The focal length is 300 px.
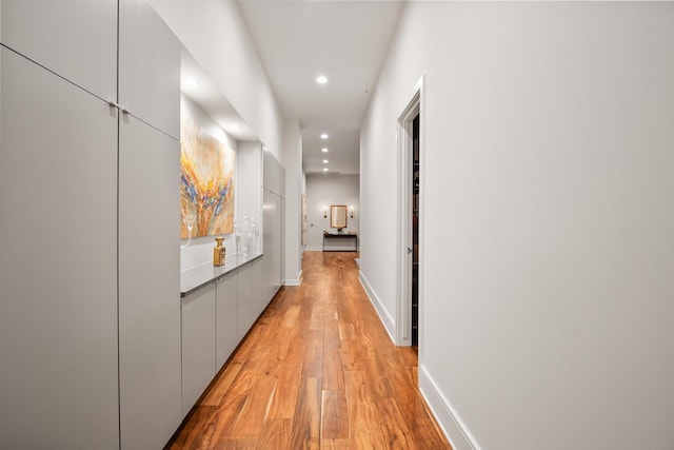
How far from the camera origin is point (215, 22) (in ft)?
7.20

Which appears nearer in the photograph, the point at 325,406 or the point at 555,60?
the point at 555,60

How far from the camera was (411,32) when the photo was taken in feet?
8.15

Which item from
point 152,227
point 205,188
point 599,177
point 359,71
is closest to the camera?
point 599,177

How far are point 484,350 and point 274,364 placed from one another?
69.5 inches

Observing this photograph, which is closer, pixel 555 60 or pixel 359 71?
pixel 555 60

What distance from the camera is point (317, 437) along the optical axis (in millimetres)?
1630

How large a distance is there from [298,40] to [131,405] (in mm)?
3482

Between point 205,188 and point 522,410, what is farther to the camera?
point 205,188

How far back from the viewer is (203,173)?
2600mm

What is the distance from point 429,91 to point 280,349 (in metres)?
2.49

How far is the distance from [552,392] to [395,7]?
3.12m

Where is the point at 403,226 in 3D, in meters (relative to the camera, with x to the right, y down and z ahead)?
(0.65, 0.01, 2.92)

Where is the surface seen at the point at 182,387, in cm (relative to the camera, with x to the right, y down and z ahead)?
(-86, 90, 168)

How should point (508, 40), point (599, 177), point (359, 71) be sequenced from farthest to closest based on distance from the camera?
point (359, 71), point (508, 40), point (599, 177)

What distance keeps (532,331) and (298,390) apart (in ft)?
5.34

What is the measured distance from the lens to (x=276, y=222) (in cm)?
468

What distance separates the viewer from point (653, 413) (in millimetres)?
661

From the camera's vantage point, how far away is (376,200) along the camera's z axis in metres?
4.20

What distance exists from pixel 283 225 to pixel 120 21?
171 inches

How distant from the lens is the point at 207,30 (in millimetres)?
2064

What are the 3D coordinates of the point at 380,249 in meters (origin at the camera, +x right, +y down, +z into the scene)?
(0.56, 0.31, 3.88)

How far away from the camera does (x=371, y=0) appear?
2.69 m
